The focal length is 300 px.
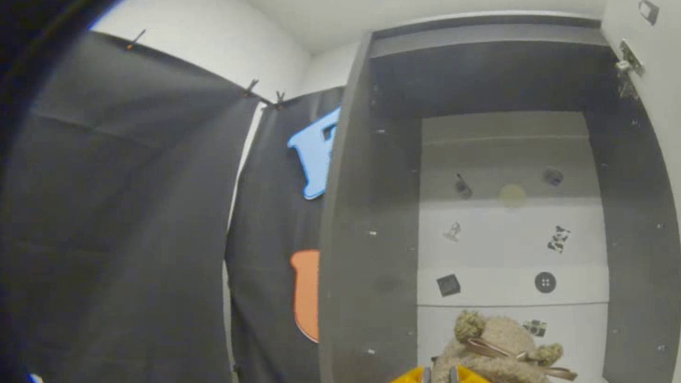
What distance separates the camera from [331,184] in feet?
1.038

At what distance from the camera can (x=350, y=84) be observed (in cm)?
38.4

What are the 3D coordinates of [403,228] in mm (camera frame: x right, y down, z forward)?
(99, 67, 471)

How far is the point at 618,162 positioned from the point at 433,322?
1.431 feet

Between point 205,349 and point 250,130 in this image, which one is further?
point 250,130

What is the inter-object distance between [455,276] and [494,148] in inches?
11.62

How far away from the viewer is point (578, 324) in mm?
329

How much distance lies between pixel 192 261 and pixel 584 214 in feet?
3.431

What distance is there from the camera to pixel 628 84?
0.769ft

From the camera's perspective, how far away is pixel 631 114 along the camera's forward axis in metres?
0.248

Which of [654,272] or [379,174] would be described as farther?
[379,174]

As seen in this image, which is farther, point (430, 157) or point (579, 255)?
point (430, 157)

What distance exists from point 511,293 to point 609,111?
1.280 feet

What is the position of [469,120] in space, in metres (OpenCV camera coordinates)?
(0.256, -0.182, 0.590)

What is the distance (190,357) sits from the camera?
0.731 m

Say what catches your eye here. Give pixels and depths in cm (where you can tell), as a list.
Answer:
- fuzzy tan shoe (507, 365)
- open shoe cabinet (370, 237): 36.2 cm

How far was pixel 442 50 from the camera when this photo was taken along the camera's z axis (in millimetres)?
393

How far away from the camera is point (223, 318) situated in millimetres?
890
